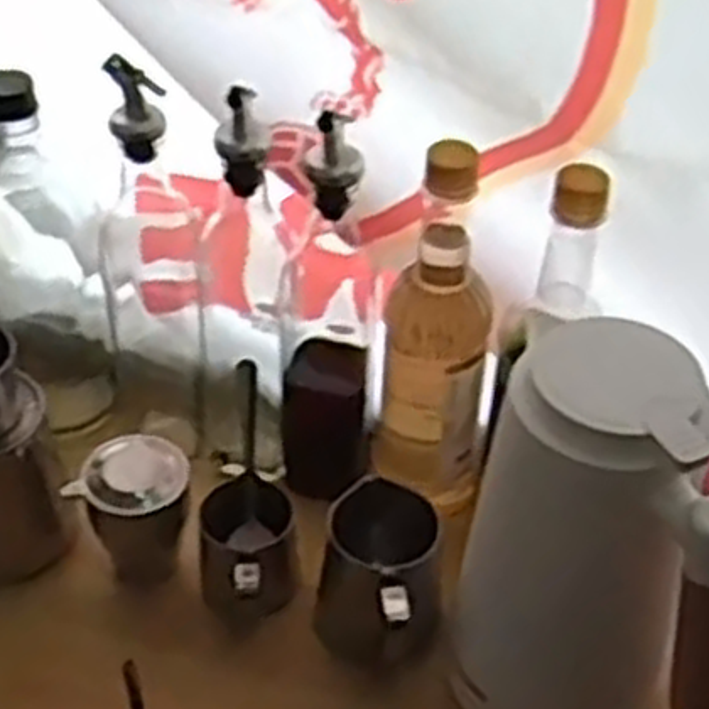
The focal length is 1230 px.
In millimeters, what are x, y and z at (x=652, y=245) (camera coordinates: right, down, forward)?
(176, -64, 723)

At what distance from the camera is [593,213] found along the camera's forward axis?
662 millimetres

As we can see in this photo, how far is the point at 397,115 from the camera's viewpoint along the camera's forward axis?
2.397 feet

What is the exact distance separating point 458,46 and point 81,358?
366 millimetres

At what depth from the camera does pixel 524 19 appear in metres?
0.628

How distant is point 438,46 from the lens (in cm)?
67.3

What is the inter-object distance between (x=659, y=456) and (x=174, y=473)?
0.328m

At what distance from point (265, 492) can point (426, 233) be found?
0.195m

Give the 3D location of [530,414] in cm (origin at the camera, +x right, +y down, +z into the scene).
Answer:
(8.4, 2.9, 58.0)

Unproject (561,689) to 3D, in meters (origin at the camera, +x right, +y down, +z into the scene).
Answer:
(0.118, 0.190, 0.684)

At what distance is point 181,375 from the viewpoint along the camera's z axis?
88.1 cm

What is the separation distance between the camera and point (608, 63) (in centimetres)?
63.7

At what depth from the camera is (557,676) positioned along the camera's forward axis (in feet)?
2.233

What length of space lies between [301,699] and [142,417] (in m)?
0.257

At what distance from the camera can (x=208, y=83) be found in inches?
28.31

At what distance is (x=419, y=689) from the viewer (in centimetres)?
74.0
